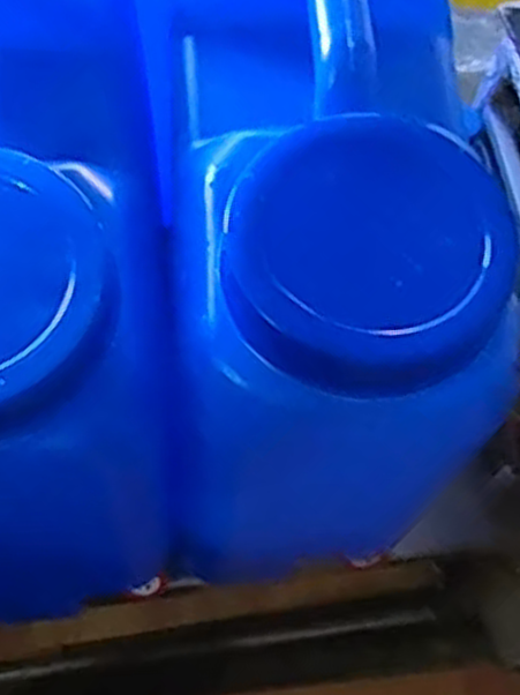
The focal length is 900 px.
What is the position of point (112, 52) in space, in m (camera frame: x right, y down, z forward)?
(-0.084, -0.165, 0.501)

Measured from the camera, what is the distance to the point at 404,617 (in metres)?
1.394

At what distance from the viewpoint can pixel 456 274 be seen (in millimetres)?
368

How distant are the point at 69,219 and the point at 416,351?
0.148m

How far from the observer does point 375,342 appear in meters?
0.363

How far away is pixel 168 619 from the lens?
4.462 ft

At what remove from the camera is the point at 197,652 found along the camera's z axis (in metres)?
1.351

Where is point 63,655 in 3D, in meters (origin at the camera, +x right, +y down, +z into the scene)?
(-0.302, 0.470, 1.360)

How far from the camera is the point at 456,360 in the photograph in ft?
1.207

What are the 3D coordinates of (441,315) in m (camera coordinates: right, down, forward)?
(0.071, -0.012, 0.361)

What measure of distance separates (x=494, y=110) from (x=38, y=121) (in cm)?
41.3

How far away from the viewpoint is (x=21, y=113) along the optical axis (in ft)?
1.432

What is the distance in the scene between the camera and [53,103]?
1.508 feet

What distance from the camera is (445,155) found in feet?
1.258
